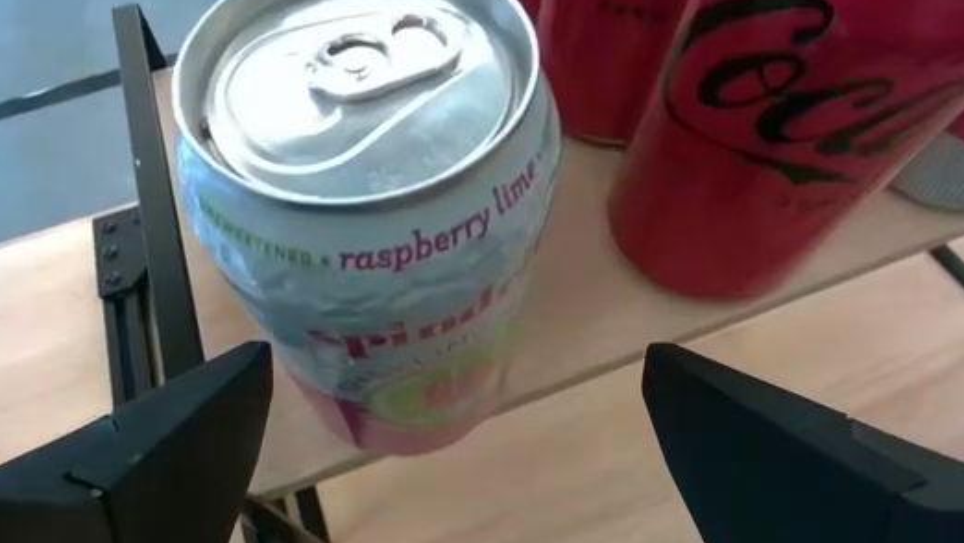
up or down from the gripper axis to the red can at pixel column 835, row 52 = Up
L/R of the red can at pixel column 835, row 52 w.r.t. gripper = Right
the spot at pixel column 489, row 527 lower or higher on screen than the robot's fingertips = Lower
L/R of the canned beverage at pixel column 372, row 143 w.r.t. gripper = Left
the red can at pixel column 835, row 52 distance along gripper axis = 2.0 cm
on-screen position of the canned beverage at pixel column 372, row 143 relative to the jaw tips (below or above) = Above
